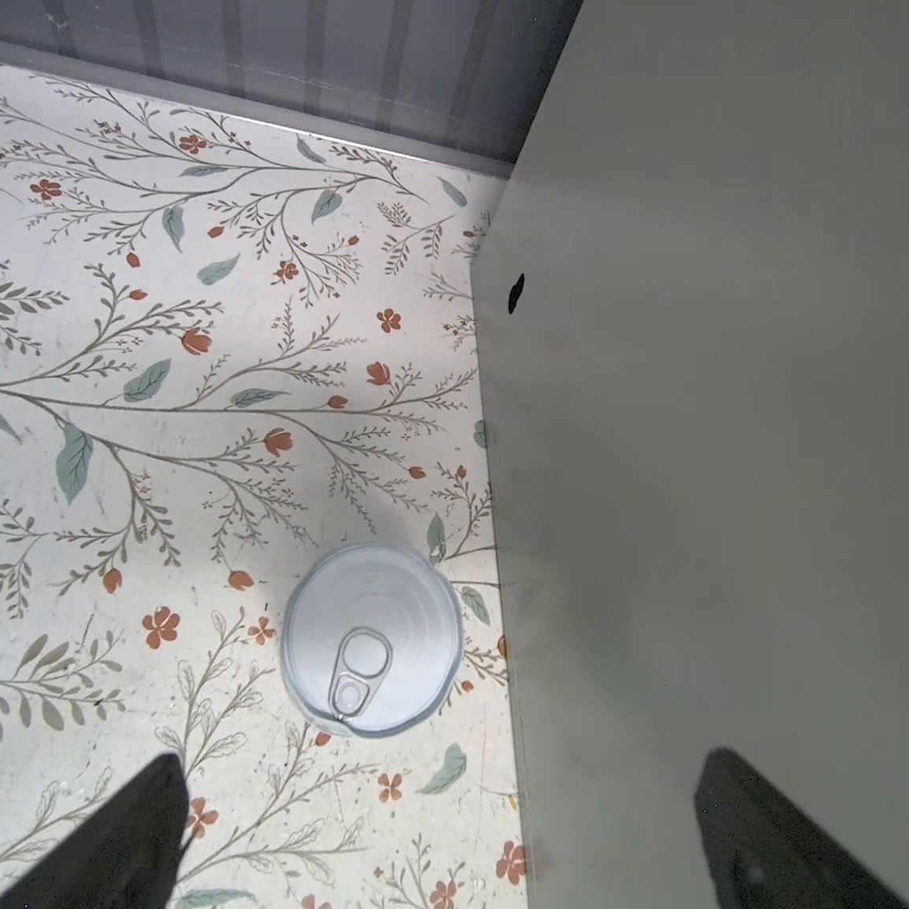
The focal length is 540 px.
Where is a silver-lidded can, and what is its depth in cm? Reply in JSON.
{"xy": [371, 649], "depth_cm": 21.8}
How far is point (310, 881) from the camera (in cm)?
23.3
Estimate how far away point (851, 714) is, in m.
0.114
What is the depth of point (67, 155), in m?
0.330
